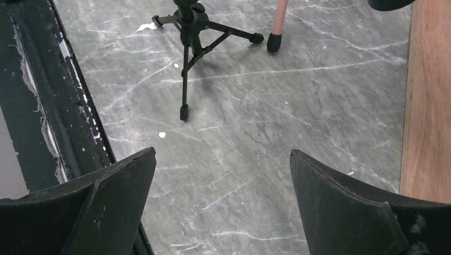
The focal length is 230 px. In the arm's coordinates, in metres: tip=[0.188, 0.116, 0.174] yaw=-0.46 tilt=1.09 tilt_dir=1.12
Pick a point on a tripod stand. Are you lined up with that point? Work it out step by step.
Tripod stand: at (190, 19)
Going straight down, the gripper lands at: (229, 167)
Error right in the picture ≈ -0.041 m
Error up in the picture ≈ 0.157 m
Picture right, in the arm's axes = (cos(yaw), sin(yaw)) = (cos(-0.46), sin(-0.46)) = (0.896, -0.444)
Picture up, in the arm's axes = (-sin(yaw), cos(yaw)) = (0.444, 0.896)
Move = error right * picture right + error up * picture up = -0.041 * (0.896, -0.444) + 0.157 * (0.444, 0.896) = (0.033, 0.159) m
Target = tip + move = (0.188, 0.116) + (0.033, 0.159) = (0.221, 0.275) m
Distance to move = sqrt(0.033^2 + 0.159^2) = 0.162 m
Lined up (within 0.02 m)? 0.162 >= 0.02, so no
